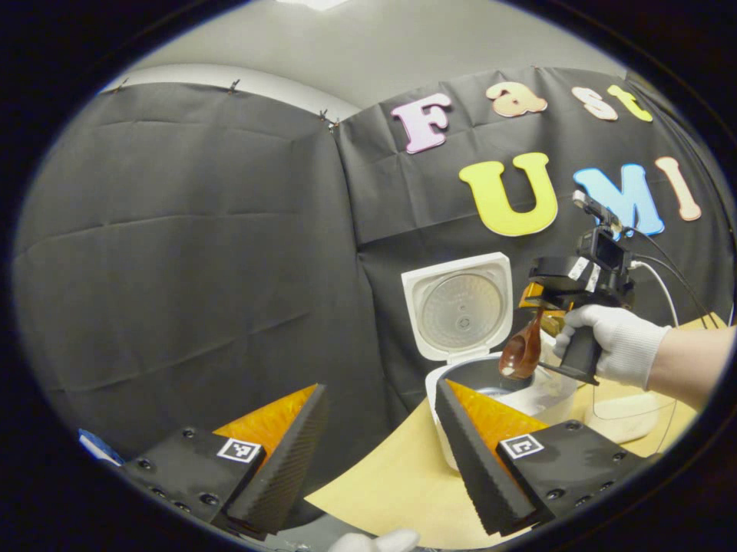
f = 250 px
[request] How far from the camera would you say the cooker at (469, 369) is? Measure in cm. Number only.
[reply] 52.1
[request] I want to know how far the spot at pixel (444, 156) is from the camera. Measure in cm. Number only.
[reply] 85.8
[request] I'm wondering how far the spot at pixel (439, 269) is from the cooker at (469, 369). Measure in cm. Number only.
[reply] 28.8
[request] What's the z-distance of the spot at pixel (467, 338) from the camera? Measure in cm. Number only.
[reply] 56.7
[request] Next: the spot at pixel (403, 415) or the spot at pixel (439, 269), which is closer to the camera?
[reply] spot at pixel (439, 269)
[request] Find the depth of the spot at pixel (427, 229). Measure in cm. Number only.
[reply] 92.4
[request] Which has the lower depth value, the spot at pixel (387, 175) or the spot at pixel (240, 429)?
[reply] spot at pixel (240, 429)
[request] how far is it the spot at pixel (427, 229) to the spot at pixel (240, 429)
Measure in cm. Number only.
[reply] 93.7
